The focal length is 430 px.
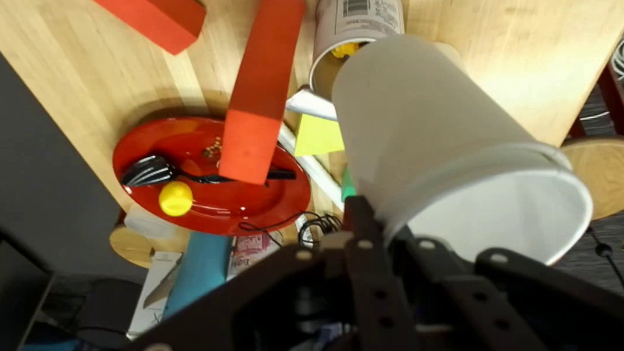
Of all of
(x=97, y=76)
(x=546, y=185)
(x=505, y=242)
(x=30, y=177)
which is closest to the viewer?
(x=546, y=185)

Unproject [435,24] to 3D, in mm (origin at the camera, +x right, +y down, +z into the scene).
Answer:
(107, -131, 377)

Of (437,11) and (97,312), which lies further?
(97,312)

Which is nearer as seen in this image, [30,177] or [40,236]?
[30,177]

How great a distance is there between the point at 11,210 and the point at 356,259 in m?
3.015

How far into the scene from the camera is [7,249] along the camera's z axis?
9.473 feet

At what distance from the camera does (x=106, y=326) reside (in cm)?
304.4

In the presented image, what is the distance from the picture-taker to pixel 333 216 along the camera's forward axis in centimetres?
62.5

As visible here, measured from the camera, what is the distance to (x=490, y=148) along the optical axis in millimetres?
138

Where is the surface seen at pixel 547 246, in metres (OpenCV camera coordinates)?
(0.097, 0.030, 0.181)

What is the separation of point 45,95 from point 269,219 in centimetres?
31.7

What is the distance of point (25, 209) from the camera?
249.7 centimetres

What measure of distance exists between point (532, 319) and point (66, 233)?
306.8 centimetres

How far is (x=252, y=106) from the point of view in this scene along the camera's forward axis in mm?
277

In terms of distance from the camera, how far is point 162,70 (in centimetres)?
43.9

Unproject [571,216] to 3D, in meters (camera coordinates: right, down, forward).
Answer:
(0.099, 0.016, 0.168)

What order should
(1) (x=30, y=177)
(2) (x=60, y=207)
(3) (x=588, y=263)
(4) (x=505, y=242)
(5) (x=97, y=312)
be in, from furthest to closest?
1. (5) (x=97, y=312)
2. (3) (x=588, y=263)
3. (2) (x=60, y=207)
4. (1) (x=30, y=177)
5. (4) (x=505, y=242)

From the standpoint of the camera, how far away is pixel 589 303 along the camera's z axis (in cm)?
10.3

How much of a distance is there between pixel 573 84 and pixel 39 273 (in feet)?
12.239

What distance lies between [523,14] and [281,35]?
0.672 feet

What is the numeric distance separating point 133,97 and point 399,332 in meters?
0.461

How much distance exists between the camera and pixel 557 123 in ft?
1.512

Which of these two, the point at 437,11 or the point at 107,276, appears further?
the point at 107,276
